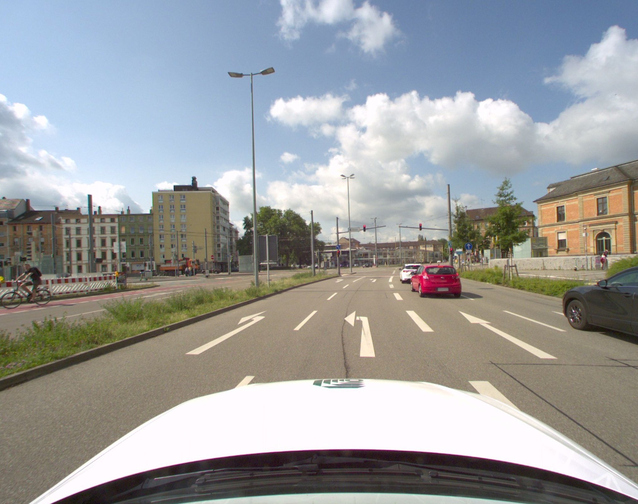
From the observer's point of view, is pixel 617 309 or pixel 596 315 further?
pixel 596 315

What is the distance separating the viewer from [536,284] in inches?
541

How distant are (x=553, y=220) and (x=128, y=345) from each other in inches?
2366

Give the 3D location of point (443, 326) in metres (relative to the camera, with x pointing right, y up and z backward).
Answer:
(2.96, -1.75, -7.05)

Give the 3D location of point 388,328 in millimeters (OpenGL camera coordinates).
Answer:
(1636, -1759, -7027)

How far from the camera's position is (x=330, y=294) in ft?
48.8

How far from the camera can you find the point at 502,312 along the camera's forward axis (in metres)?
8.72

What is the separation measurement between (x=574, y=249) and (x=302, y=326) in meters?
54.9

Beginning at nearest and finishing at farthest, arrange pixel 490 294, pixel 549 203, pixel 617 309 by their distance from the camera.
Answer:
1. pixel 617 309
2. pixel 490 294
3. pixel 549 203

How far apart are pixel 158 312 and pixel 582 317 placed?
10.2 metres

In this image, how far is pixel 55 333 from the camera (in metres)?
6.71

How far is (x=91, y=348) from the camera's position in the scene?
17.7 feet

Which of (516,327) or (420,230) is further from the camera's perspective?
(420,230)

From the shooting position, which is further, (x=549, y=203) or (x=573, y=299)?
(x=549, y=203)

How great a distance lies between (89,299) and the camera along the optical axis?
53.6ft

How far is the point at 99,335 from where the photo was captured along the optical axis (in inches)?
253

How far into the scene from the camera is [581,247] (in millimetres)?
44376

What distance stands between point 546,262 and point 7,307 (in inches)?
1642

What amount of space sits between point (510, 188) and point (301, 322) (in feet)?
53.8

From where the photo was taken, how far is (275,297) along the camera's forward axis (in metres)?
13.9

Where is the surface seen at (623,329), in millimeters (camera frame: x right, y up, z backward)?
(5671, -1418, -5400)

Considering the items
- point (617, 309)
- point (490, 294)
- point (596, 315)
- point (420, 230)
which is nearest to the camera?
point (617, 309)

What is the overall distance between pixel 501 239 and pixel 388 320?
44.1ft
